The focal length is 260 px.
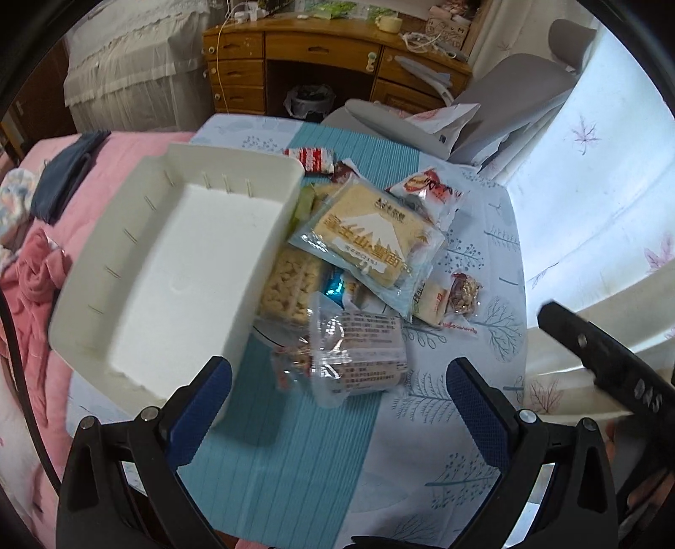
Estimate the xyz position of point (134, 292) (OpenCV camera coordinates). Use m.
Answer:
(-0.279, 0.008, 0.280)

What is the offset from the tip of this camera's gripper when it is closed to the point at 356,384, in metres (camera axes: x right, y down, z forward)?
(0.018, 0.053, 0.090)

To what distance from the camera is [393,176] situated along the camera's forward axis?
403 millimetres

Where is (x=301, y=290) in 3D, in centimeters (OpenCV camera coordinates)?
(-3.8, 0.5, 28.3)

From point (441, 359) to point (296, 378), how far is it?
0.587 feet

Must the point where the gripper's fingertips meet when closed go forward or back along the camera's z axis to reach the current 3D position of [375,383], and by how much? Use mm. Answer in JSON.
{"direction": "forward", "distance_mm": 99}

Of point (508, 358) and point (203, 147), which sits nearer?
point (203, 147)

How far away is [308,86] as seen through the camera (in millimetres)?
1208

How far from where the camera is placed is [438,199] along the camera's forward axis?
12.88 inches

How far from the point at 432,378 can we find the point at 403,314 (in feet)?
0.339

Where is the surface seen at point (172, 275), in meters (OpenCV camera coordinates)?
(-0.217, -0.015, 0.297)

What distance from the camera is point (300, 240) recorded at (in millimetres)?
279

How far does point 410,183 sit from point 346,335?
252mm

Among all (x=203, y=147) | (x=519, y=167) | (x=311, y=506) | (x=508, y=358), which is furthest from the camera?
(x=519, y=167)

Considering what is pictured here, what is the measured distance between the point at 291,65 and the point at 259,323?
141.8 centimetres

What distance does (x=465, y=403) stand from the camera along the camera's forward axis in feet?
0.292

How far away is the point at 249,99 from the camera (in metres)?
0.994

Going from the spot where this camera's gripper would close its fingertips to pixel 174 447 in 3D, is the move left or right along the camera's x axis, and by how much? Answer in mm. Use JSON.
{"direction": "left", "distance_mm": 50}

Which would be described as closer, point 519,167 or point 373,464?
point 373,464

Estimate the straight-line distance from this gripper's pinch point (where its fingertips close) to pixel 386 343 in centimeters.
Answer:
13.2

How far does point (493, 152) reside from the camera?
1.737ft

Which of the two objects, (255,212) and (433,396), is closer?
(433,396)

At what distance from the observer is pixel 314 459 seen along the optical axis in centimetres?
24.3

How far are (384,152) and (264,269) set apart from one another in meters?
0.326

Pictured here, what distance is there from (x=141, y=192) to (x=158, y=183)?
0.123 ft

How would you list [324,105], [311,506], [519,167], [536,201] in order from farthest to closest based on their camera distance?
[324,105] → [519,167] → [536,201] → [311,506]

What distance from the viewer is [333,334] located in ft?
0.762
